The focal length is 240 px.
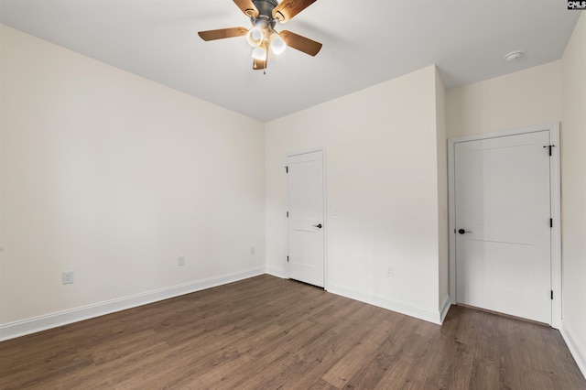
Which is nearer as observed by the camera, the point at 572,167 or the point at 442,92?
the point at 572,167

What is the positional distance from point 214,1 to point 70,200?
2421mm

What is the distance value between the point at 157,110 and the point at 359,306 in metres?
3.65

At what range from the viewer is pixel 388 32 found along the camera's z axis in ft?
7.05

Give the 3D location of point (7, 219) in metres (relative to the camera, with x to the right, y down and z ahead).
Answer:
(-2.62, 0.22, 2.20)

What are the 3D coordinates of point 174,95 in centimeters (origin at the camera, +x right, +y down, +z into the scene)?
(-165, -138, 333)

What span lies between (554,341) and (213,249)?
3.99 meters

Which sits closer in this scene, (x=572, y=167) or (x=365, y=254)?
(x=572, y=167)

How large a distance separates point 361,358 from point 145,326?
217 centimetres

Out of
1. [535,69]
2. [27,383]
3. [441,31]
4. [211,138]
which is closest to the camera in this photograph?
[27,383]

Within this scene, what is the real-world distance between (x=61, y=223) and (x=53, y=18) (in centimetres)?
189

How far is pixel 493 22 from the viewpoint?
1992 millimetres

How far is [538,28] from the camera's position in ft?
6.72

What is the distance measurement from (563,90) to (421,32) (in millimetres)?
1651

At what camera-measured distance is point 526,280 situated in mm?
2635

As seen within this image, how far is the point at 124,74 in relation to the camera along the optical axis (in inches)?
114

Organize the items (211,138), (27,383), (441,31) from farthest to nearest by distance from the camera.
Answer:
1. (211,138)
2. (441,31)
3. (27,383)

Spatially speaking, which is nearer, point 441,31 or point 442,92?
point 441,31

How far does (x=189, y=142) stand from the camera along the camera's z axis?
3.49m

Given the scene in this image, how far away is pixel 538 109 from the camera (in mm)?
2590

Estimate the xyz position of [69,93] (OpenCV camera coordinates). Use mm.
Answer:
(-2371, -1071, 2535)

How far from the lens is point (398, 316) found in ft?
8.97

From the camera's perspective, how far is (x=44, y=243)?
2371 millimetres
